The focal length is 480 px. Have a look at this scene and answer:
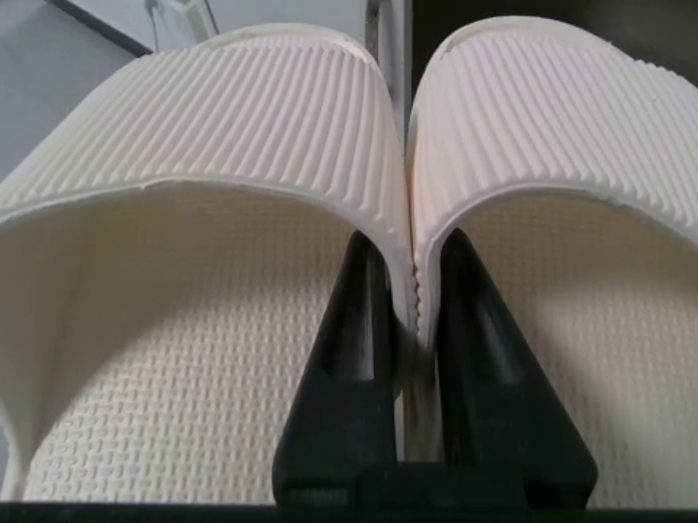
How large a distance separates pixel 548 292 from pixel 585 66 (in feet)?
0.21

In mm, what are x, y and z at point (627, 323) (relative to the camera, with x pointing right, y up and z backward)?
(78, -17, -129)

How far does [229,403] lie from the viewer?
4.77 inches

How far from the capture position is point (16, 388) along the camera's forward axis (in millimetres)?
116

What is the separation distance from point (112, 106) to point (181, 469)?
9.0 centimetres

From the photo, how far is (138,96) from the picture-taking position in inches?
4.91

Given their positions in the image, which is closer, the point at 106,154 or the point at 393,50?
the point at 106,154

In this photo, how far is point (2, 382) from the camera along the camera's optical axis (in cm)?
11.2

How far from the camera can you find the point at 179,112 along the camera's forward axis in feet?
0.38

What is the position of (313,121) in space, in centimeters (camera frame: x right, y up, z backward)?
(-0.9, 3.4, -11.4)

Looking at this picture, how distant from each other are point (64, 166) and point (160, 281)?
44 mm

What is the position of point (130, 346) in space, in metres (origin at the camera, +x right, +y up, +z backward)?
(-0.059, -0.023, -0.130)

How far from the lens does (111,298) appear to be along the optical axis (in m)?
0.13

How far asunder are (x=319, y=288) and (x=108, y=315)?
5.8 cm

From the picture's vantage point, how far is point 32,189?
0.10 meters

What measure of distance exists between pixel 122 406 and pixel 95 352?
0.02 metres

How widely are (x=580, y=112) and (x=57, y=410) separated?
14.9 cm

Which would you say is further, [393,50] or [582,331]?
[393,50]

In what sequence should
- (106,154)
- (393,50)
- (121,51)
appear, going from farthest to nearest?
(121,51), (393,50), (106,154)

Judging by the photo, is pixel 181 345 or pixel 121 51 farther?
pixel 121 51

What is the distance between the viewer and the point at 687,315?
0.13 m

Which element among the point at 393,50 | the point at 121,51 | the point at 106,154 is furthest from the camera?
the point at 121,51

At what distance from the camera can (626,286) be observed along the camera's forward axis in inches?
5.30
